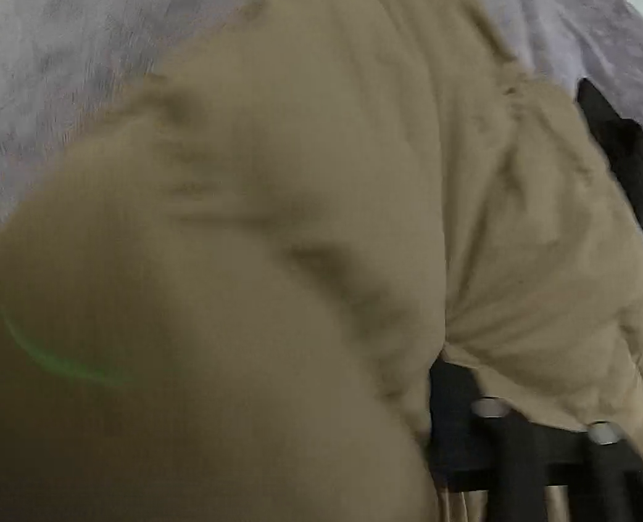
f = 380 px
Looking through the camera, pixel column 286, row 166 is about 8.1 cm away.
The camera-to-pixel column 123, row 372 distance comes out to 6.3 cm.
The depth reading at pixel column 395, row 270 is 9.1 cm.
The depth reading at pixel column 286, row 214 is 8.1 cm.
